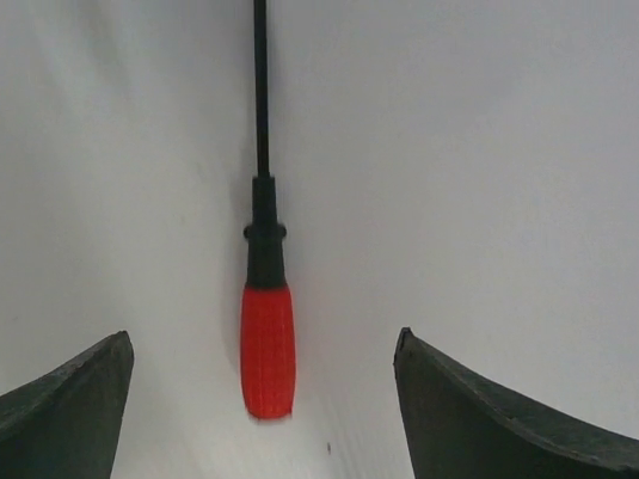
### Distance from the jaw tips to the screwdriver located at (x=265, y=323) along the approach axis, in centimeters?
3.3

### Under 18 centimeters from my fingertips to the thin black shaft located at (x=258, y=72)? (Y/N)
Y

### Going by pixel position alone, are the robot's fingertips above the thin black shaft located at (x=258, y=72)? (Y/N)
N

